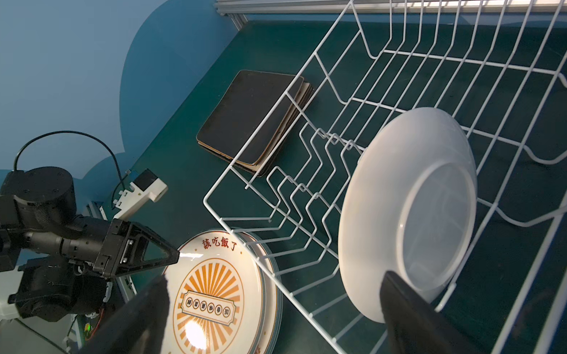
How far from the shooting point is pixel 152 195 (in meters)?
0.377

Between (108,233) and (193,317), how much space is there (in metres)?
0.182

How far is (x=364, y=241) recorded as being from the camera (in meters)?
0.207

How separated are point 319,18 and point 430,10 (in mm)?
269

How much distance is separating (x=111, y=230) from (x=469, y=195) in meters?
0.430

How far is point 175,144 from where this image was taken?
648 mm

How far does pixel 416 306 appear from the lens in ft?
0.254

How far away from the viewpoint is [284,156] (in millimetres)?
465

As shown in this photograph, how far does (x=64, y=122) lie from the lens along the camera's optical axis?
595 mm

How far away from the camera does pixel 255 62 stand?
650 mm

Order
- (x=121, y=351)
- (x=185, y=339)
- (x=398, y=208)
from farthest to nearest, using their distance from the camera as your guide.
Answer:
(x=185, y=339)
(x=398, y=208)
(x=121, y=351)

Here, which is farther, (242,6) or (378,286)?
(242,6)

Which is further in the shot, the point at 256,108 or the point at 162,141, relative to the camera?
the point at 162,141

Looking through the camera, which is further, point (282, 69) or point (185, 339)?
point (282, 69)

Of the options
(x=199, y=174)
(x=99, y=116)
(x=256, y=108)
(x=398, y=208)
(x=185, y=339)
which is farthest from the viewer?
(x=99, y=116)

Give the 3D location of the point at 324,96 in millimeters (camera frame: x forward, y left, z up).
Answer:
(484, -80, 153)

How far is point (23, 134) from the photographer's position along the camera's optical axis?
54.9 centimetres

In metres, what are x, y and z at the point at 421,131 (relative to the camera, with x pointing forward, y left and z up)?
(0.214, -0.117, 0.037)

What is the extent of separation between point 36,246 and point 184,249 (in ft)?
0.669

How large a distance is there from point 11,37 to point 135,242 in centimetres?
55.1

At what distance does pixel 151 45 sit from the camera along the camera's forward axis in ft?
2.177

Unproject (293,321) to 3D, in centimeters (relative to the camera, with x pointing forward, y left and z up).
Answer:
(35.2, -1.2, -18.2)

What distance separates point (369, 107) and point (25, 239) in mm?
544
